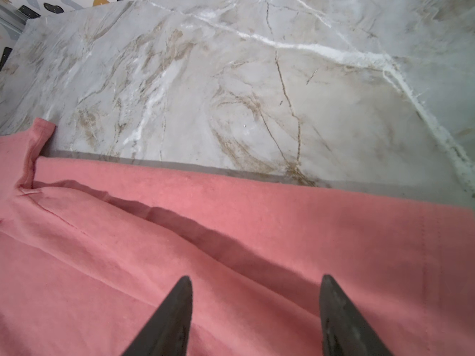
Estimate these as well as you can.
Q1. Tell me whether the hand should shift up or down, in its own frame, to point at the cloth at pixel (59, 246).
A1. down

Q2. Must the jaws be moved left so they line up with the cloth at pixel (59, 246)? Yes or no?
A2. yes

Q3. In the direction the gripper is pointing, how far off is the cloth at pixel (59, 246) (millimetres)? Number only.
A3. 101

